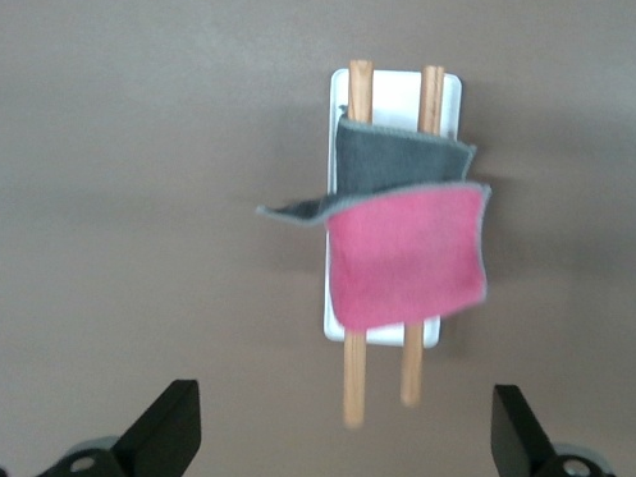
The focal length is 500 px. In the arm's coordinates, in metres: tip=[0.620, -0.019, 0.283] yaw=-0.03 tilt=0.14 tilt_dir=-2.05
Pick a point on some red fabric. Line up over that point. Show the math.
Red fabric: at (405, 250)
Spot straight below the gripper: (377, 271)
Gap right in the picture ≈ 0.018 m
Gap up in the picture ≈ 0.012 m
Picture right, in the arm's axes = (cos(yaw), sin(yaw)) = (cos(-0.03), sin(-0.03)) = (1.000, -0.030)
Picture up, in the arm's axes = (-sin(yaw), cos(yaw)) = (0.030, 1.000)
Move = gap right × picture right + gap up × picture up = 0.018 × (1.000, -0.030) + 0.012 × (0.030, 1.000) = (0.018, 0.011) m
Goal = tip + move = (0.620, -0.019) + (0.018, 0.011) = (0.638, -0.008) m
Length of the move = √(0.018² + 0.011²) = 0.021 m
Lined up before moving (within 0.02 m)? 0.021 ≥ 0.02, so no
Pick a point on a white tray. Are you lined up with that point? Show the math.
White tray: at (396, 90)
Spot straight below the gripper: (377, 271)
Gap right in the picture ≈ 0.011 m
Gap up in the picture ≈ 0.116 m
Picture right, in the arm's axes = (cos(yaw), sin(yaw)) = (cos(-0.03), sin(-0.03)) = (1.000, -0.030)
Picture up, in the arm's axes = (-sin(yaw), cos(yaw)) = (0.030, 1.000)
Move = gap right × picture right + gap up × picture up = 0.011 × (1.000, -0.030) + 0.116 × (0.030, 1.000) = (0.014, 0.116) m
Goal = tip + move = (0.620, -0.019) + (0.014, 0.116) = (0.634, 0.097) m
Length of the move = √(0.014² + 0.116²) = 0.117 m
Lined up (within 0.02 m)? 0.117 ≥ 0.02, so no
